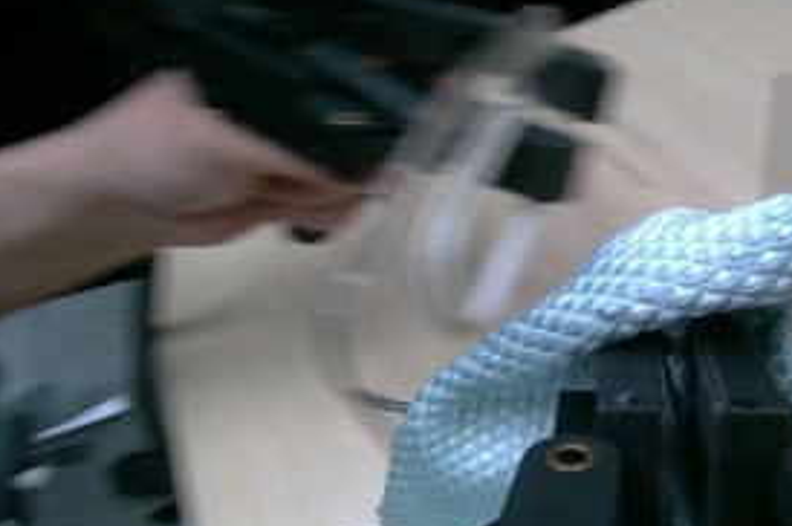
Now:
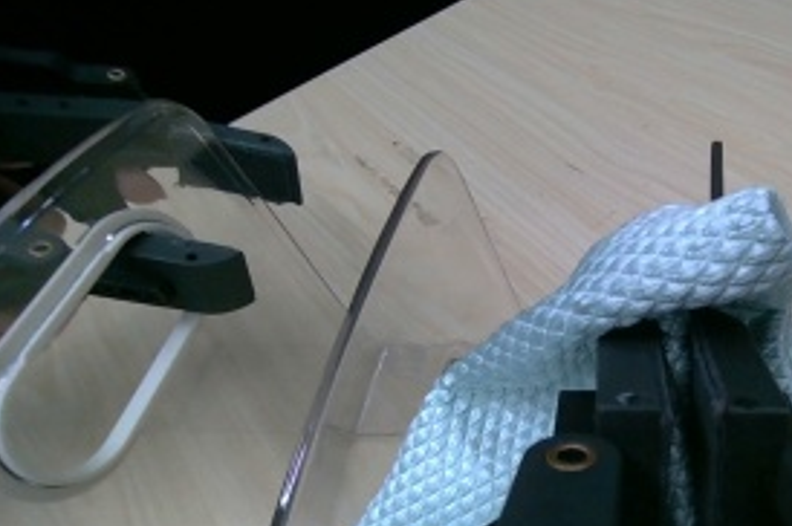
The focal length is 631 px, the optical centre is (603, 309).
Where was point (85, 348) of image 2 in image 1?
[321, 262]
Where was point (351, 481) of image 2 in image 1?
hidden
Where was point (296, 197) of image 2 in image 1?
[593, 118]
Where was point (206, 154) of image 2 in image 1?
[540, 68]
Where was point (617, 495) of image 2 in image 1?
on the gripper
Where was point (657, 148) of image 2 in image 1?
out of view
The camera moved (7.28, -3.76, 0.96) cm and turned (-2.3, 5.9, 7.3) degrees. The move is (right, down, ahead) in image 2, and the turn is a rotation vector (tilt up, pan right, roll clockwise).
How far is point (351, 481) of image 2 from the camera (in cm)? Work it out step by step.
Same point in image 1: hidden, so can't triangulate
Depth by eye: about 25.8 cm
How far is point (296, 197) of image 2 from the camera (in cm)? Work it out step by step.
Same point in image 1: (593, 118)
Lens distortion: small
Corrected for the turn = (593, 118) rotated by (2.3, -5.9, -7.3) degrees = (501, 95)
Parallax in x = 501 - 296 = 205 px
Pixels from centre = 501 - 603 = -102 px
Depth = (focal length * move right - pixels from centre * move ahead) / parallax = (631 * 7.28 - (-102) * 0.96) / 205 = (4593.68 - (-97.92)) / 205 = 4691.6 / 205 = 22.9 cm
